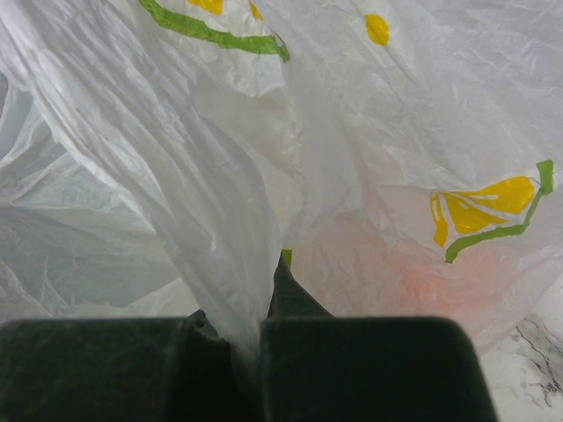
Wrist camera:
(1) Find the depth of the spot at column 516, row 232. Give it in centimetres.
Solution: ~20.9 centimetres
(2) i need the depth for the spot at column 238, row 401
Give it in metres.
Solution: ~0.064 metres
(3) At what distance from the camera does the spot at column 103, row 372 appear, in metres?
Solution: ~0.031 metres
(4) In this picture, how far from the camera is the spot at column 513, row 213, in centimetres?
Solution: ~20.7 centimetres
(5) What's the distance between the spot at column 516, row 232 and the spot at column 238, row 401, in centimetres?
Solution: ~21.1 centimetres
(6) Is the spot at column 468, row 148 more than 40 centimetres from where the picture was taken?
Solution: nope
